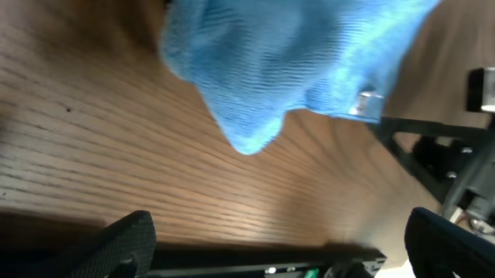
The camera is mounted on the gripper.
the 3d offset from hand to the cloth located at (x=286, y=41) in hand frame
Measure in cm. right 0.7; up 4.8; forward 7.9
